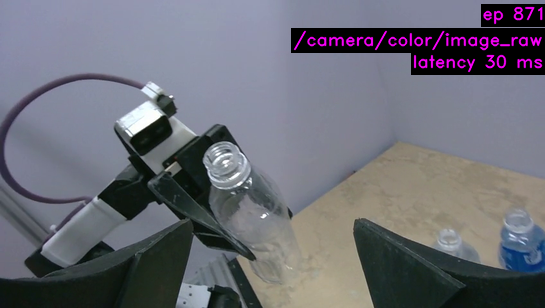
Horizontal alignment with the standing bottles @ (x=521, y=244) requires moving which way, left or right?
right
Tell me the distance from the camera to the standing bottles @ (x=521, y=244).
379mm
